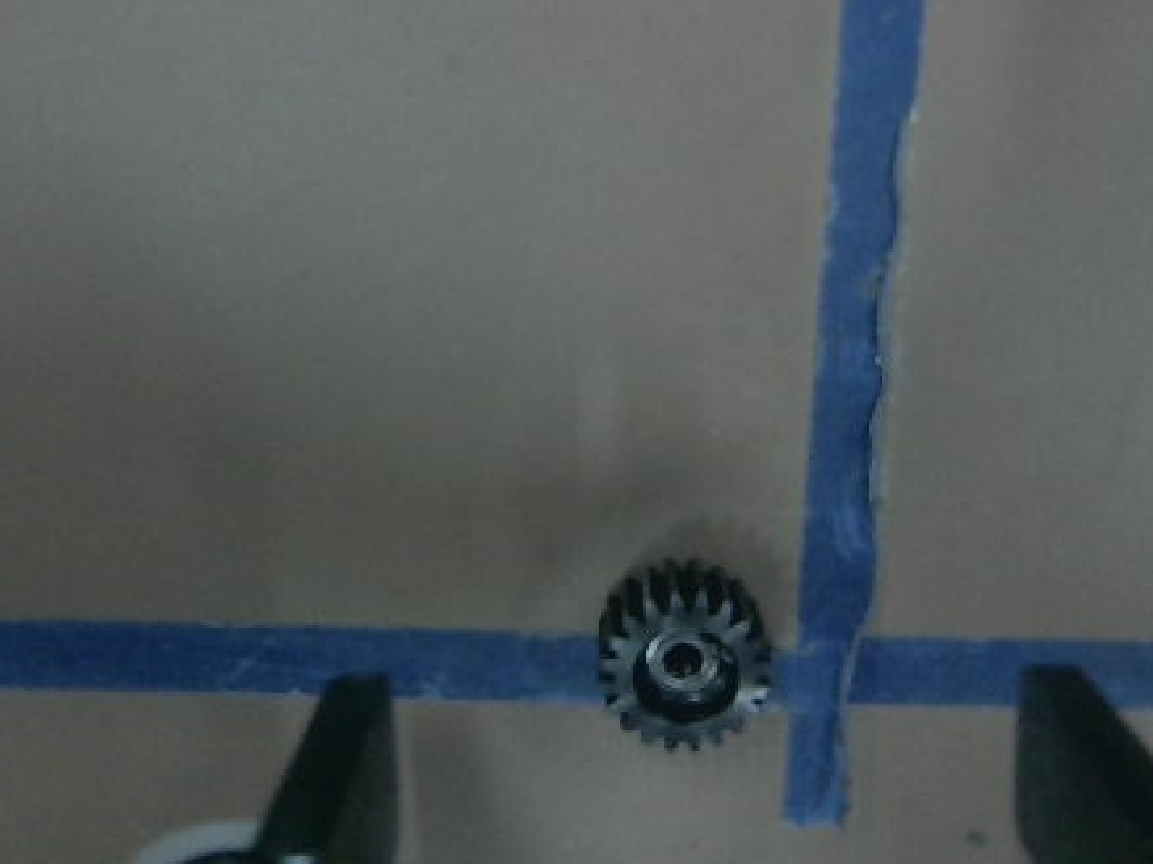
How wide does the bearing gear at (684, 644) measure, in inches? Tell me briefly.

Side to side, the width of the bearing gear at (684, 644) is about 0.9 inches.

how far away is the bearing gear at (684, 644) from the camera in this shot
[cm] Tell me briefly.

The bearing gear at (684, 644) appears at a camera distance of 15.6 centimetres.

